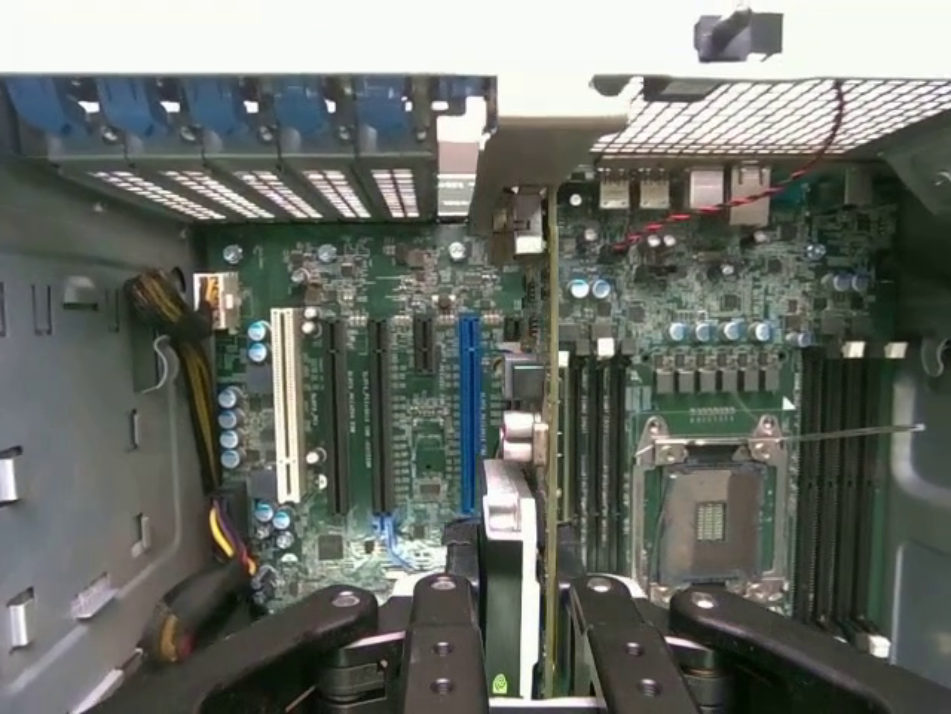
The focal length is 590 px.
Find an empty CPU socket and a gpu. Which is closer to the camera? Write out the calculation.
Empty CPU socket: at (711, 513), depth ≈ 28.2 cm
Gpu: at (522, 493), depth ≈ 13.7 cm
Comparison: 13.7 < 28.2
Closer to the camera: gpu
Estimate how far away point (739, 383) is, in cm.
27.5
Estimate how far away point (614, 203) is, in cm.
25.3
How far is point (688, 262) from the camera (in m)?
0.272
